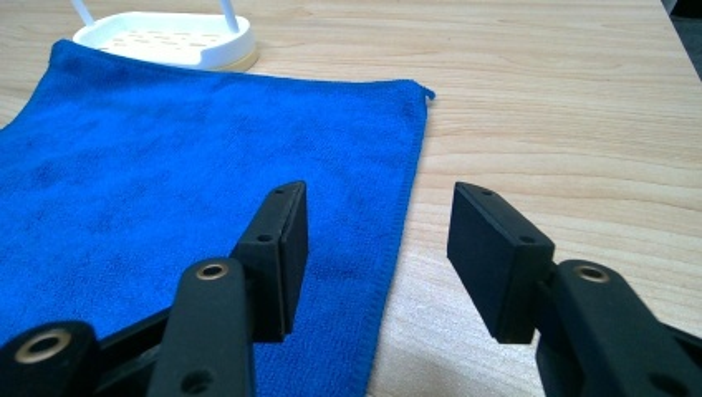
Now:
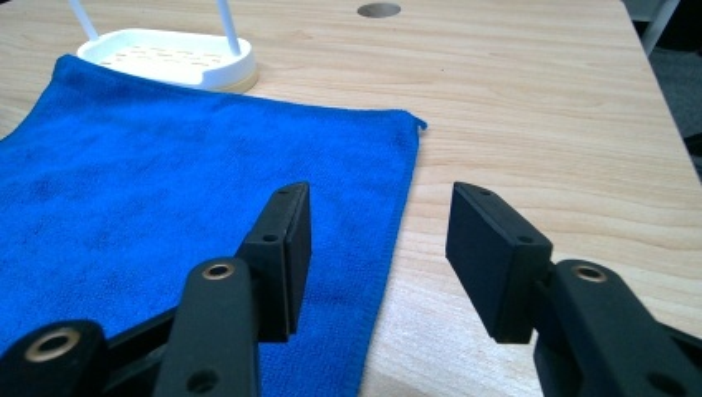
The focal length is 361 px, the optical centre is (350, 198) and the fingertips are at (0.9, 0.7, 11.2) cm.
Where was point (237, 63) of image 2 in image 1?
[236, 40]
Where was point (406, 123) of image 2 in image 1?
[413, 93]
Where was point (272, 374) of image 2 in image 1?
[281, 351]
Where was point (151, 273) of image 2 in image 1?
[155, 254]
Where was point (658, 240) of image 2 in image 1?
[686, 202]
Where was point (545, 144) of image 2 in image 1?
[561, 109]
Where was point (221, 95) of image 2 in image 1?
[220, 74]
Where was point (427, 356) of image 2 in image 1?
[444, 329]
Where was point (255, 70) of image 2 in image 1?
[255, 48]
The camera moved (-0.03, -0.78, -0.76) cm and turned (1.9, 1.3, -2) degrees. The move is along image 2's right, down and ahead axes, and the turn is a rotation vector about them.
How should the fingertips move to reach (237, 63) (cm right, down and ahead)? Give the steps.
Same point in image 1: (236, 40)
Lens distortion: small, but the point shifts too little to triangulate reliably
Depth by eye ≈ 27.7 cm
Right of the camera = (x - centre x) * depth / focal length = (237 - 350) * 27.7 / 361 = -8.7 cm
Down from the camera = (y - centre y) * depth / focal length = (63 - 198) * 27.7 / 361 = -10.4 cm
From the fingertips = (right, down, depth) - fingertips = (-8.7, -10.4, 27.7) - (0.9, 0.7, 11.2) = (-9.6, -11.1, 16.5) cm
Between the fingers? no
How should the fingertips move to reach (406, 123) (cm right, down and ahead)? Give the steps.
Same point in image 1: (413, 93)
Lens distortion: small
Without the rotation = (413, 93) rotated by (-1.9, -1.3, 2) degrees = (407, 108)
Parallax in y = 108 - 123 = -15 px
Pixels from centre = 108 - 198 = -90 px
Depth = (focal length * move down - pixels from centre * move ahead) / parallax = (361 * (-0.78) - (-90) * (-0.76)) / (-15) = (-281.58 - 68.4) / (-15) = -349.98 / (-15) = 23.3 cm
Right of the camera = (x - centre x) * depth / focal length = (406 - 350) * 23.3 / 361 = 3.6 cm
Down from the camera = (y - centre y) * depth / focal length = (123 - 198) * 23.3 / 361 = -4.8 cm
From the fingertips = (right, down, depth) - fingertips = (3.6, -4.8, 23.3) - (0.9, 0.7, 11.2) = (2.7, -5.5, 12.1) cm
Between the fingers? no
